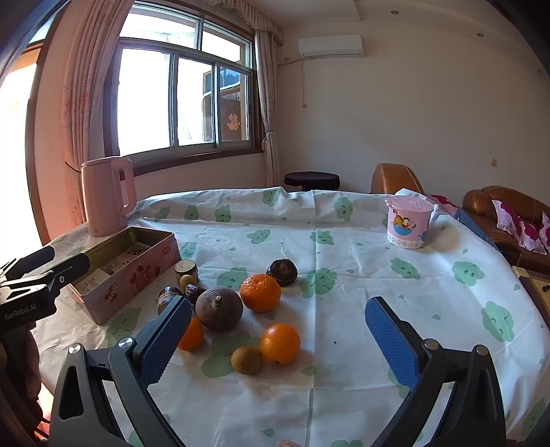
[request] Between point (352, 396) and point (410, 100), which is further from where the shot was taken?
[reply] Point (410, 100)
[request] I'd like the distance from the camera to point (229, 89).
[reply] Approx. 185.3 centimeters
[request] What's the depth of point (257, 93) in this frame?
[reply] Approx. 207.5 centimeters
[request] Of point (187, 240) and point (369, 259), which lies nearer to the camera?
[reply] Point (369, 259)
[request] What depth does the camera see point (152, 279) at?
[reply] Approx. 28.5 centimeters
